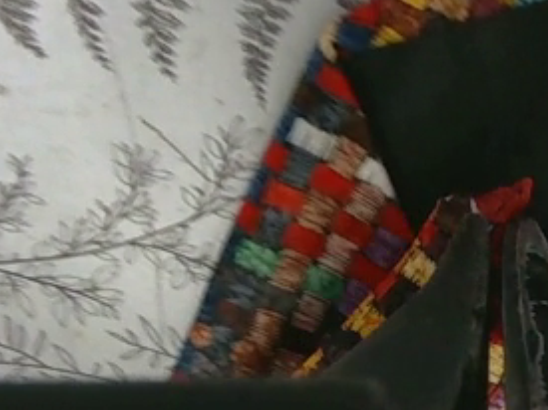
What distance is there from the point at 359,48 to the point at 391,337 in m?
0.079

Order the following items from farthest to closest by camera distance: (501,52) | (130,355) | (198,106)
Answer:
(130,355) > (198,106) > (501,52)

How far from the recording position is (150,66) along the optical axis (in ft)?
0.571

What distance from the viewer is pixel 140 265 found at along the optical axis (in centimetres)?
19.2

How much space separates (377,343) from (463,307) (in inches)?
0.55

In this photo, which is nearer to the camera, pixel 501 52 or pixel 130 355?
pixel 501 52

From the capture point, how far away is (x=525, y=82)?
152 mm

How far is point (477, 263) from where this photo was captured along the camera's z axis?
116 millimetres

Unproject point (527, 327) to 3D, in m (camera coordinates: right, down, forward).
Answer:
(0.028, 0.014, 0.093)

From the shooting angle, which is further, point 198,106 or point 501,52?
point 198,106

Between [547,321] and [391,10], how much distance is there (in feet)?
0.261

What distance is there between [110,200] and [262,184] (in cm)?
3.2

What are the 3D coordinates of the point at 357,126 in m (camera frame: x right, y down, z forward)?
(0.016, -0.015, 0.165)

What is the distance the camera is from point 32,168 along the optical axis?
0.190m

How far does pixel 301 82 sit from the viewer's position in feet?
0.544

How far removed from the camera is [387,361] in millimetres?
86

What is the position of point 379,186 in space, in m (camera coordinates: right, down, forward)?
(0.021, -0.004, 0.168)

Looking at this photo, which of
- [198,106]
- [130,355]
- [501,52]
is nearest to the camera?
[501,52]

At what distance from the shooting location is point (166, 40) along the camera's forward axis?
0.171m

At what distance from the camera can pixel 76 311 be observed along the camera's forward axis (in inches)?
7.89
